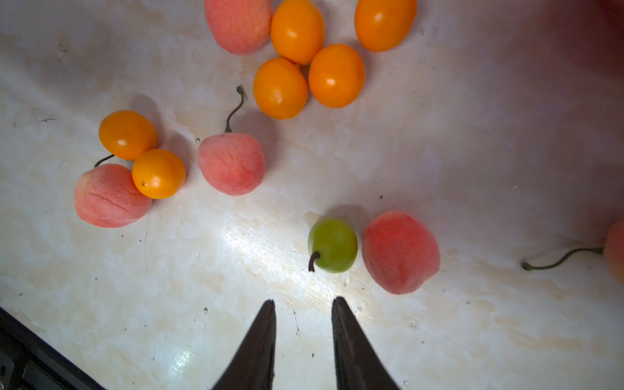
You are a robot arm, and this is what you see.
(1) which is closer to the gripper fingertips, the stemmed peach located at (x=231, y=163) or the small green plastic apple?
Solution: small green plastic apple
(2) Considering only the image, should the pink-red plastic peach located at (x=400, y=251) be slid left or right to align with the gripper?
Solution: left
